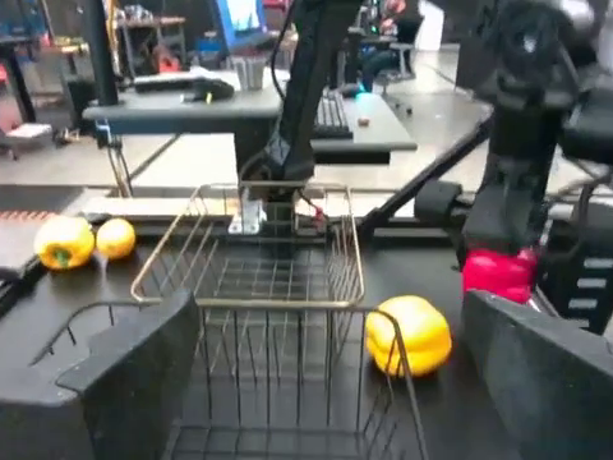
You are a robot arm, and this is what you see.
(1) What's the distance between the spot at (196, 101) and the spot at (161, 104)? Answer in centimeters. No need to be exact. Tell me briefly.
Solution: Estimated: 9 cm.
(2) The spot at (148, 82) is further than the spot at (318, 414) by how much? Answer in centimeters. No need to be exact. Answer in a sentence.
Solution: My estimate is 76 cm.
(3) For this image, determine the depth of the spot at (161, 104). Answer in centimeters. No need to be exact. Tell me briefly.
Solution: Estimated at 103 cm.
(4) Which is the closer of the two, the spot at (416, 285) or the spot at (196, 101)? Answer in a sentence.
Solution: The spot at (416, 285) is closest.
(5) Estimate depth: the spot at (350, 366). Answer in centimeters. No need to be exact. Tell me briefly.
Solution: Roughly 47 cm.
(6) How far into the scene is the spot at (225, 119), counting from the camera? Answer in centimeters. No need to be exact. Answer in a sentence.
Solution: It's about 98 cm away.
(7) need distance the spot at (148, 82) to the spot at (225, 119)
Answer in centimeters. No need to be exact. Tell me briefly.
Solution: roughly 35 cm
